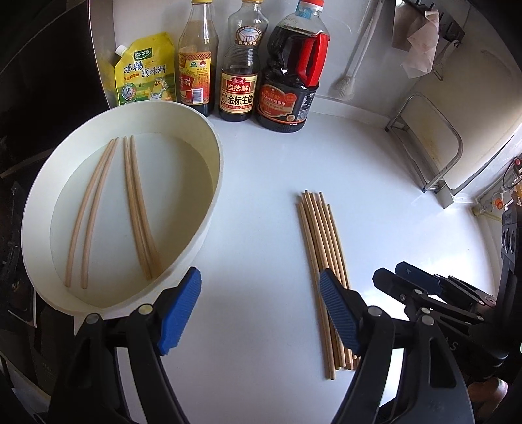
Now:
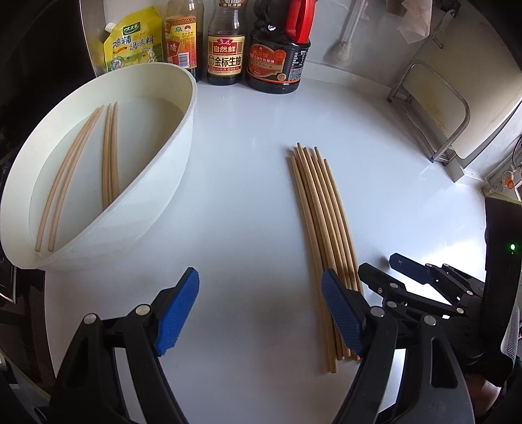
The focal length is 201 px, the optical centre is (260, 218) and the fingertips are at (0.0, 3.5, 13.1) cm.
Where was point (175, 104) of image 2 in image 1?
[193, 146]
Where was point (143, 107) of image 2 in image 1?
[161, 144]
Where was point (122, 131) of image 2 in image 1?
[142, 166]
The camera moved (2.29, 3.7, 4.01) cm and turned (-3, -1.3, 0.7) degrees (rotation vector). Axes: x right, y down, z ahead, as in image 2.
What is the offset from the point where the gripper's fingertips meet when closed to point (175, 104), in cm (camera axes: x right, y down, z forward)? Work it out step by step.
In image 1: (193, 146)
Lens distortion: too large to triangulate
Depth ≈ 22.1 cm
Right of the camera ≈ -11.5 cm
Down from the camera ≈ -15.4 cm
From the fingertips = (right, down, depth) − fingertips = (-11.5, -15.4, 22.1) − (0.0, 3.5, 13.1) = (-11.5, -18.9, 9.0) cm
Would the fingertips close on that exact spot? no
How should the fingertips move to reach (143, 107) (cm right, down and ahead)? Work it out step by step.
In image 1: (161, 144)
Lens distortion: too large to triangulate
Depth ≈ 21.6 cm
Right of the camera ≈ -16.6 cm
Down from the camera ≈ -15.6 cm
From the fingertips = (right, down, depth) − fingertips = (-16.6, -15.6, 21.6) − (0.0, 3.5, 13.1) = (-16.6, -19.1, 8.5) cm
Would the fingertips close on that exact spot? no
